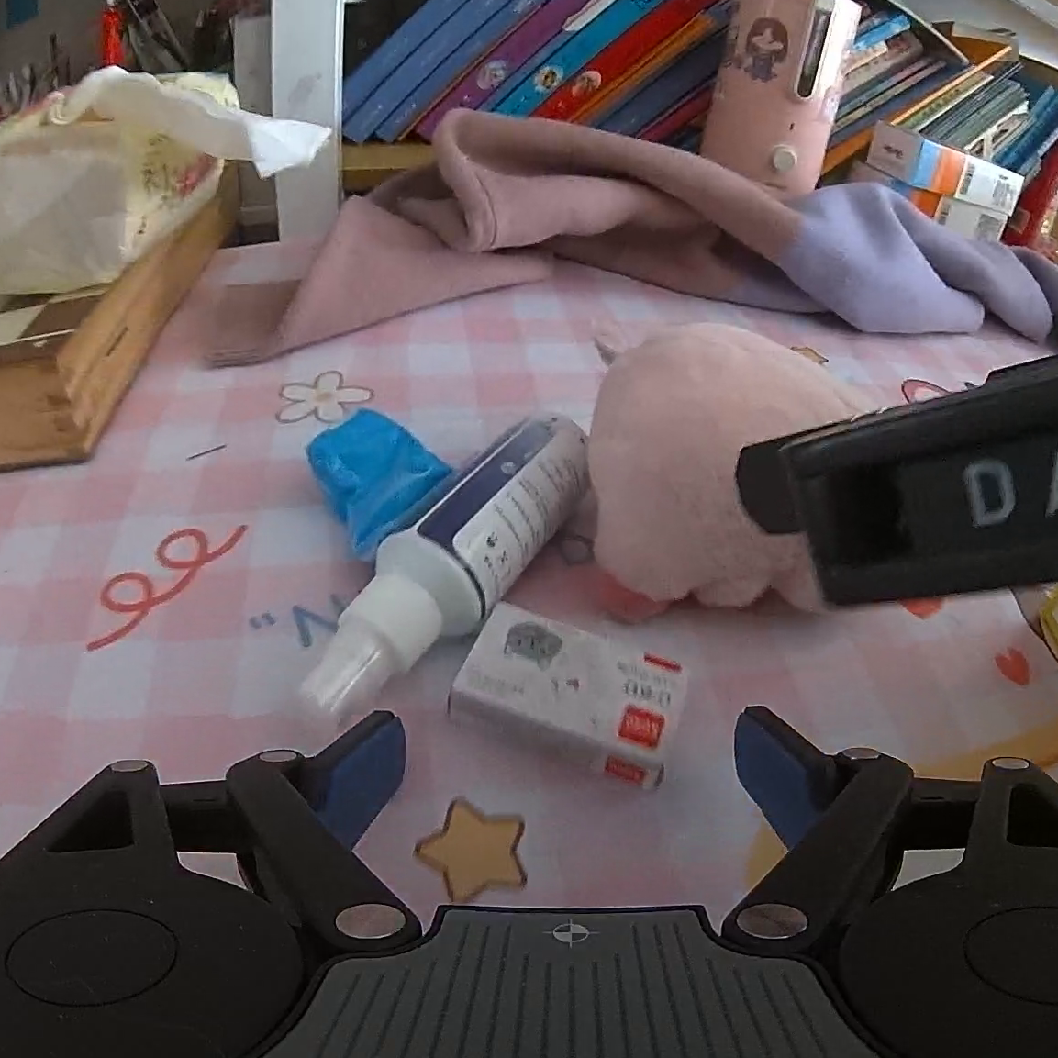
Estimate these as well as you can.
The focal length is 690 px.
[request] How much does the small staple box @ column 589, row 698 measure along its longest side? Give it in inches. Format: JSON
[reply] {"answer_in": 2.1}
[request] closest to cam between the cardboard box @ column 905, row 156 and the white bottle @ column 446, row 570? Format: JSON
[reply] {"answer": "white bottle"}
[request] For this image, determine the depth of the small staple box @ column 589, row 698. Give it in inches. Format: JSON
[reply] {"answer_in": 6.4}
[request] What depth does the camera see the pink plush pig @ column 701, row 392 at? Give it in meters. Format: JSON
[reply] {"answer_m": 0.169}
